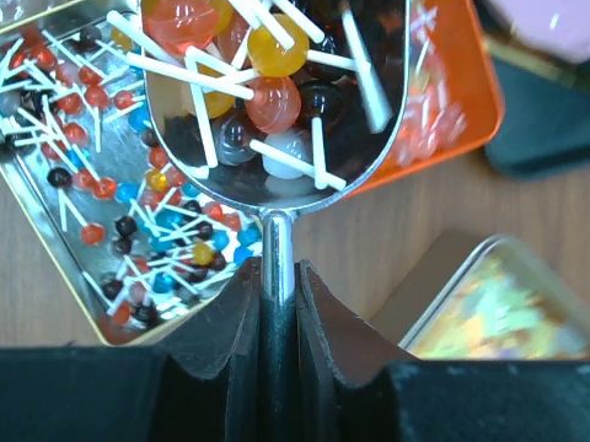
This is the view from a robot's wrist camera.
Is it the metal scoop seen at (278, 258) or the gold tin seen at (5, 62) that's closer to the camera?
A) the gold tin
B) the metal scoop
Answer: B) the metal scoop
How far back from the lens is the spot at (392, 194)?
A) 0.793 m
B) 0.376 m
Answer: B) 0.376 m
Compared with the spot at (232, 139), is the spot at (445, 230) farther from the camera?
A) Yes
B) No
Answer: A) Yes
In this picture, how far from the camera is the spot at (38, 37)?
A) 0.284 m
B) 0.776 m
C) 0.469 m
D) 1.283 m
Answer: A) 0.284 m
How far into the scene is the spot at (92, 136), counting from the camera?
A) 0.619 m
B) 0.305 m
C) 0.150 m
Answer: B) 0.305 m
camera to the spot at (197, 204) distance pls
A) 0.322 m
B) 0.195 m
Answer: A) 0.322 m
Does the spot at (444, 346) fall at a range of less than 0.5 m from the camera?
A) Yes
B) No
Answer: A) Yes
